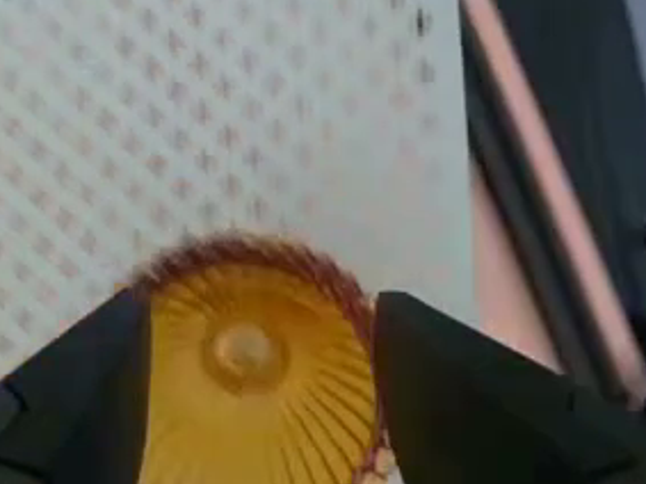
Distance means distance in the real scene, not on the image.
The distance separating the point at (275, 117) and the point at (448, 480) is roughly 168 millimeters.
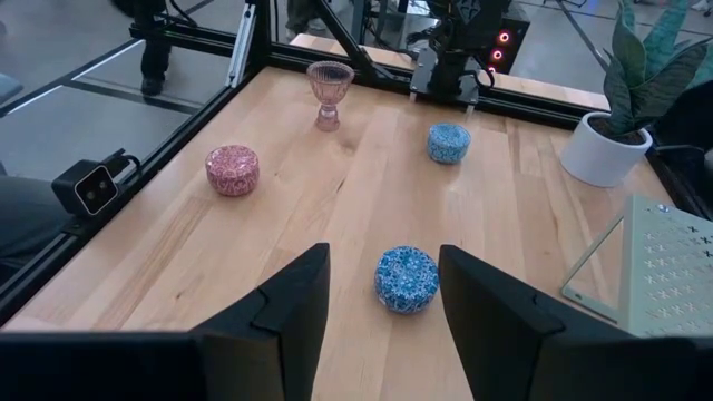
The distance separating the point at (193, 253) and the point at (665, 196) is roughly 664 millimeters.
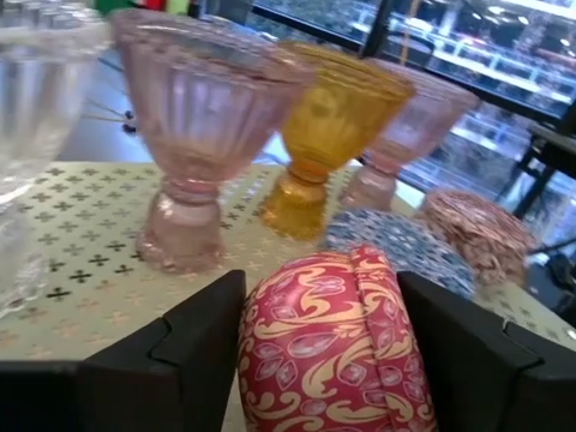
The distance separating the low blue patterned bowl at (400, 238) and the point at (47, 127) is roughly 129 millimeters.
